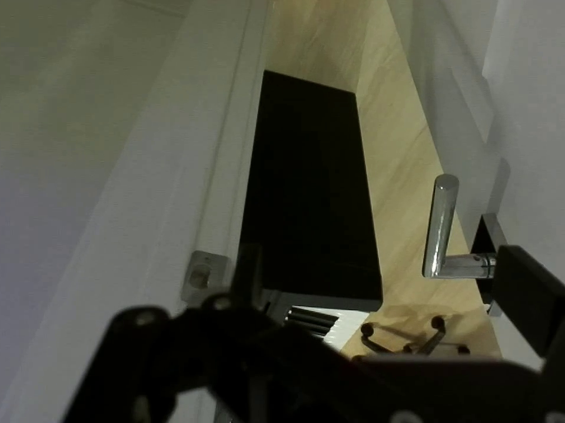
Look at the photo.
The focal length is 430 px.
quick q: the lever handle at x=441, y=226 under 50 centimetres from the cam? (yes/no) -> Yes.
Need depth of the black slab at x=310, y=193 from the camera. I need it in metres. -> 0.905 metres.
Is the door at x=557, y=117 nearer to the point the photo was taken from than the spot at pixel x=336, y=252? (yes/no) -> Yes.
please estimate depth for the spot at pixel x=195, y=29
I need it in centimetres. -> 72.9 centimetres.
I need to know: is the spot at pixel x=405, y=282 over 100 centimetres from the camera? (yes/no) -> Yes.
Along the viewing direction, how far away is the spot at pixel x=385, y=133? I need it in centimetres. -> 144.0 centimetres.
